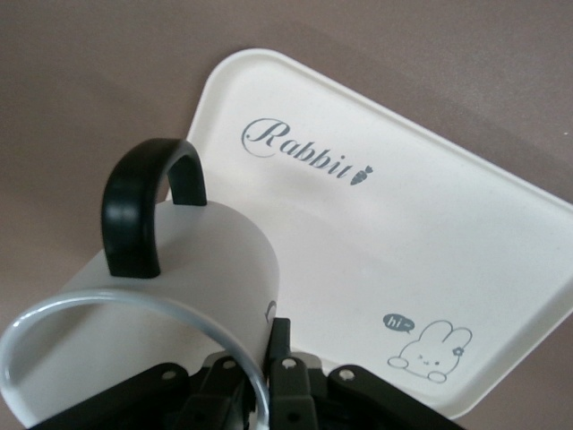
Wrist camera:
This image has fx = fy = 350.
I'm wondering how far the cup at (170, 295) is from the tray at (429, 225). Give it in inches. about 7.7 inches
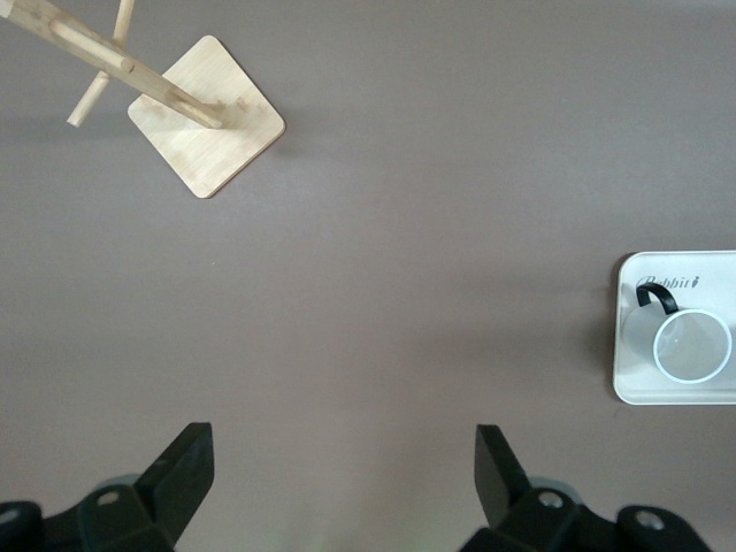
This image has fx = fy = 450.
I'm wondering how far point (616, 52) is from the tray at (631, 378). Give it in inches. about 17.8 inches
